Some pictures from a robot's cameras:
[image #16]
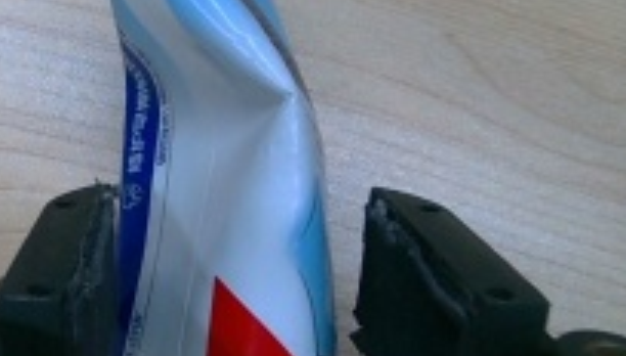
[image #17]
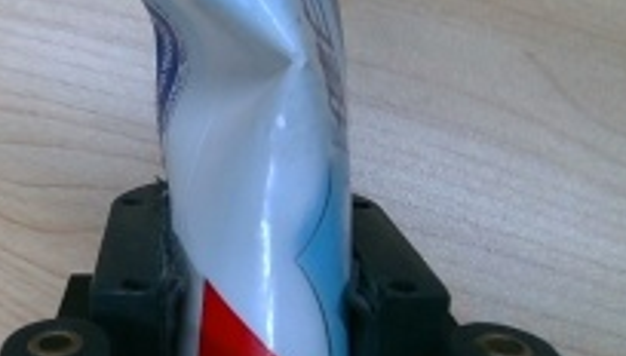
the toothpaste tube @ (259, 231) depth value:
7.9cm
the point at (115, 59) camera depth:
14.8cm
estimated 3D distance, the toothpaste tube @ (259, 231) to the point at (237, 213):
0.3cm
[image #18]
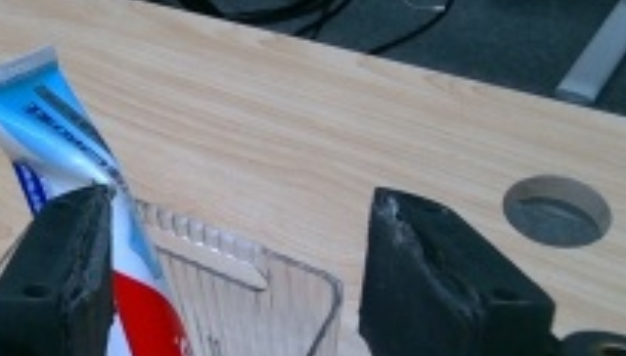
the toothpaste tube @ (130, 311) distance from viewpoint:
19.5cm
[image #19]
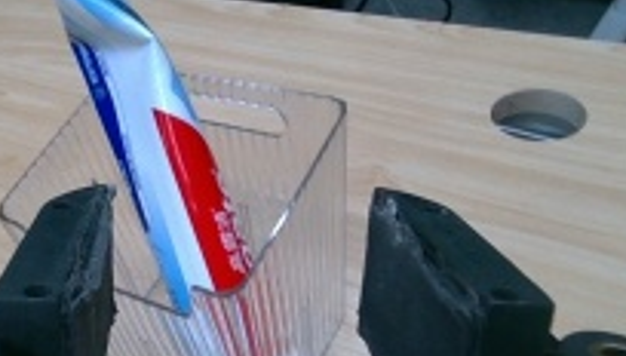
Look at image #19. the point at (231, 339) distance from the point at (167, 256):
5.6cm
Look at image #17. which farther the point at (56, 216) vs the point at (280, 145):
the point at (56, 216)
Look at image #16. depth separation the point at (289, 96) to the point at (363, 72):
5.8cm
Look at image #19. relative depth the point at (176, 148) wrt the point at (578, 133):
-15.4cm
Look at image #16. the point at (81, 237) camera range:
8.2cm
